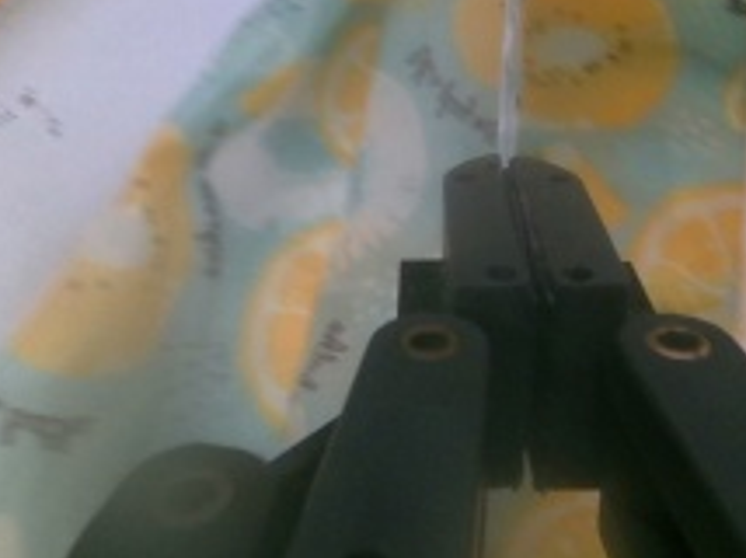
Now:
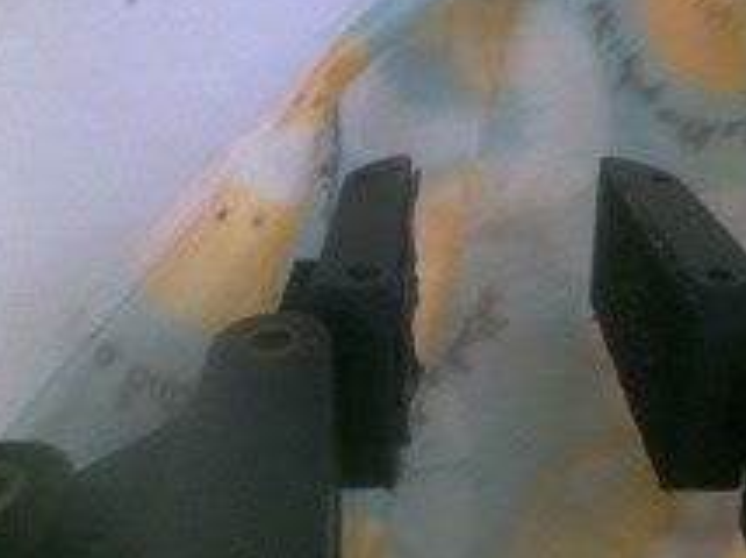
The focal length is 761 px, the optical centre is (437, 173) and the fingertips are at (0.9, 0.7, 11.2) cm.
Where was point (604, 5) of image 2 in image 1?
[422, 52]
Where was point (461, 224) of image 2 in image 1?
[327, 270]
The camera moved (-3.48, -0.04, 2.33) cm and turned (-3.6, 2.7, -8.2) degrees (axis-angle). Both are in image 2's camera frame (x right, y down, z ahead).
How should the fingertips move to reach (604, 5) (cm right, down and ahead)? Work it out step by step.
Match in image 1: (422, 52)
Lens distortion: small
Corrected for the turn = (422, 52) rotated by (3.6, -2.7, 8.2) degrees = (407, -1)
Parallax in x = 407 - 604 = -197 px
Pixels from centre = 407 - 437 = -30 px
Depth = (focal length * move right - pixels from centre * move ahead) / parallax = (761 * (-3.48) - (-30) * 2.33) / (-197) = (-2648.28 - (-69.9)) / (-197) = -2578.38 / (-197) = 13.1 cm
Right of the camera = (x - centre x) * depth / focal length = (604 - 437) * 13.1 / 761 = 2.9 cm
Down from the camera = (y - centre y) * depth / focal length = (5 - 173) * 13.1 / 761 = -2.9 cm
Offset = (right, down, depth) - fingertips = (2.9, -2.9, 13.1) - (0.9, 0.7, 11.2) = (2.0, -3.6, 1.9) cm
Would the fingertips close on that exact spot? no
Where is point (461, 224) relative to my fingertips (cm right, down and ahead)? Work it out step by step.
Match in image 1: (327, 270)
Lens distortion: small
Corrected for the turn = (327, 270) rotated by (3.6, -2.7, 8.2) degrees = (282, 203)
Parallax in x = 282 - 461 = -179 px
Pixels from centre = 282 - 437 = -155 px
Depth = (focal length * move right - pixels from centre * move ahead) / parallax = (761 * (-3.48) - (-155) * 2.33) / (-179) = (-2648.28 - (-361.15)) / (-179) = -2287.13 / (-179) = 12.8 cm
Right of the camera = (x - centre x) * depth / focal length = (461 - 437) * 12.8 / 761 = 0.4 cm
Down from the camera = (y - centre y) * depth / focal length = (224 - 173) * 12.8 / 761 = 0.9 cm
Offset = (right, down, depth) - fingertips = (0.4, 0.9, 12.8) - (0.9, 0.7, 11.2) = (-0.5, 0.2, 1.6) cm
Would the fingertips close on that exact spot? maybe
